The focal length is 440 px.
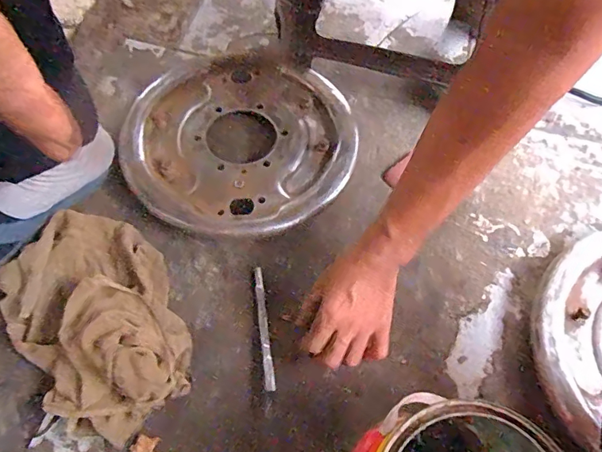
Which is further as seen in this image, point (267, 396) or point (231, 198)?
point (231, 198)

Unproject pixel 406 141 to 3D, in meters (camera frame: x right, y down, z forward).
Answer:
(0.149, -0.118, 0.620)

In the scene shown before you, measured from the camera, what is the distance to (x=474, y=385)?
47.6 cm

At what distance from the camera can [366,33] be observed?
0.729 m

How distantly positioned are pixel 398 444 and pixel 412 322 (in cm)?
21.7

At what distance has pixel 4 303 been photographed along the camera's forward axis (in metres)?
0.482

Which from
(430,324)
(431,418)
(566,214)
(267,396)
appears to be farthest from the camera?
(566,214)

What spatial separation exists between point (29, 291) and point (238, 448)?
28.0 cm

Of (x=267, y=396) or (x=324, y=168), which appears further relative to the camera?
(x=324, y=168)

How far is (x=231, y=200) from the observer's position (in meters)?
0.531

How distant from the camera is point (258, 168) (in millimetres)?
557

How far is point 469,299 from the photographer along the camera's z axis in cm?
53.0

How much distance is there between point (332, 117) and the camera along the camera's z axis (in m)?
0.603

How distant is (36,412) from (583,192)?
70.5 cm

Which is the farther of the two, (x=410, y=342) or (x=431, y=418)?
(x=410, y=342)

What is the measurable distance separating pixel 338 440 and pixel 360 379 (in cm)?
6.5

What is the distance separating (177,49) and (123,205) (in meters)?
0.276

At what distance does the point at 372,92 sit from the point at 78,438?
0.575 m

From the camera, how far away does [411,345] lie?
0.501 meters

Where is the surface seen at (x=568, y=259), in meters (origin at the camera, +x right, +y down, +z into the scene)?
(0.312, 0.039, 0.514)

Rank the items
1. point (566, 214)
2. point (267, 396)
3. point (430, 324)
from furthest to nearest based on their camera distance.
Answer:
point (566, 214) → point (430, 324) → point (267, 396)

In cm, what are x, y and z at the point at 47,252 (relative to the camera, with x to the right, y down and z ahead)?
(-28.6, 3.0, 49.9)

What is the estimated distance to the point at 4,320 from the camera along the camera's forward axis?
0.482 meters
